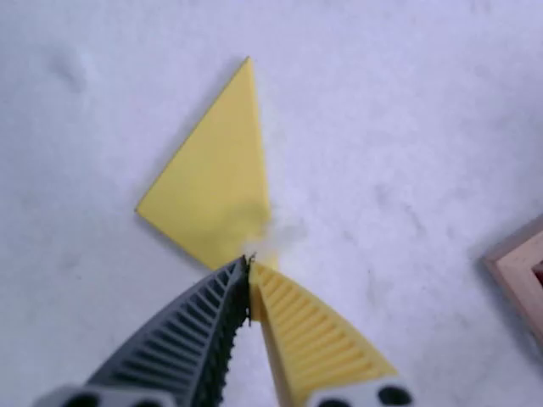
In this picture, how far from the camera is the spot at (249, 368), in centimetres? 15.4
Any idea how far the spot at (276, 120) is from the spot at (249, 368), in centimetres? 9.8
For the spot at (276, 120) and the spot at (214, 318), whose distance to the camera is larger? spot at (276, 120)
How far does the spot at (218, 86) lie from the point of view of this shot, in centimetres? 14.2
